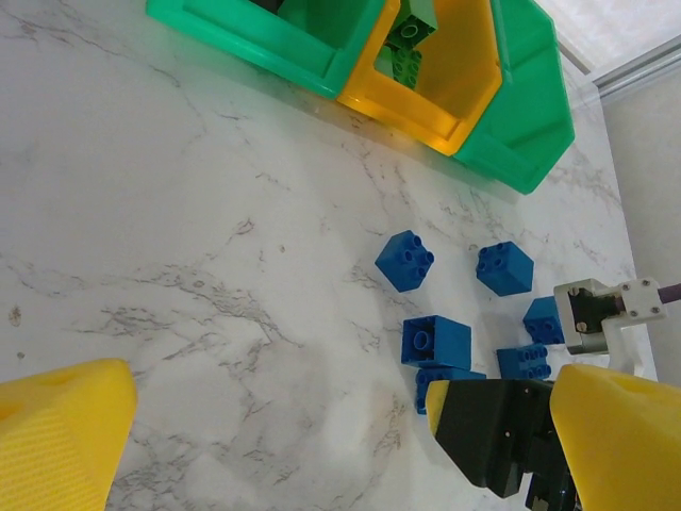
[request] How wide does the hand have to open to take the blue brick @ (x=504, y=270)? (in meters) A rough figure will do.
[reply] 0.05 m
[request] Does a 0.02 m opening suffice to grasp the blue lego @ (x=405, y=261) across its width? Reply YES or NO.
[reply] NO
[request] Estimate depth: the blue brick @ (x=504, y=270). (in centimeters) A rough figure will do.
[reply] 35 cm
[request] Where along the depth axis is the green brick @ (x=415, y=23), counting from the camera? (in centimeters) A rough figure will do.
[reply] 32 cm
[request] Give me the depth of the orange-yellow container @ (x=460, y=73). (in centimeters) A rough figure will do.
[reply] 34 cm
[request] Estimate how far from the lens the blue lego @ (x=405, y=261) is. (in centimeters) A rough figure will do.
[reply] 29 cm
